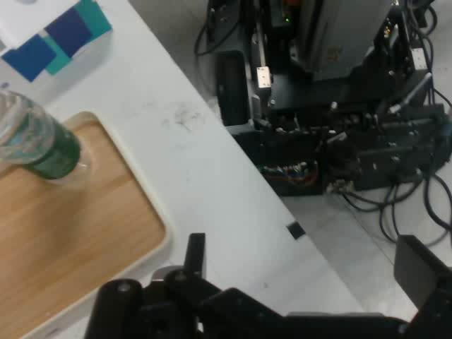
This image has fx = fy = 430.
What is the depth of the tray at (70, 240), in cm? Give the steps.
Actual size ≈ 17.3 cm
Edge pixels: (9, 170), (91, 291)
Size in pixels = sqrt((91 - 9)^2 + (291 - 170)^2) = 146 px
Depth = focal length * actual size / size in pixels = 430 * 17.3 / 146 = 51.0 cm
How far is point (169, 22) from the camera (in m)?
1.27
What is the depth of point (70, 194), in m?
0.49
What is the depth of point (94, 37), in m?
0.53
